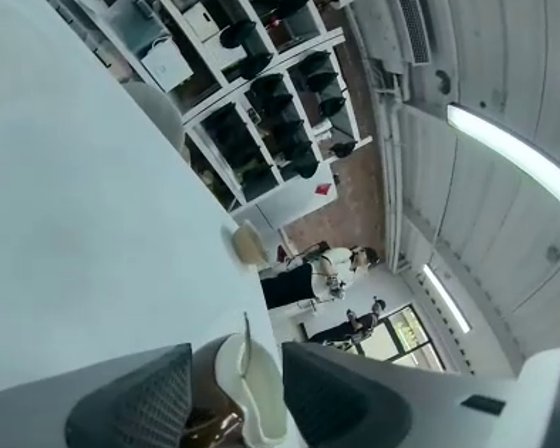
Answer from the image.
Q1. What's the depth to the spot at (408, 300)? [cm] Leave out the unit.
A1. 465

Q2. What's the z-distance of the spot at (238, 94) from the camera? [cm] Leave out the unit.
A2. 163

Q3. What's the spatial distance between the spot at (208, 154) and the spot at (71, 299)? [cm] Leave out the unit.
A3. 201

Q4. Tell me the distance from the camera to the spot at (351, 63). [cm] Leave out the unit.
A4. 238

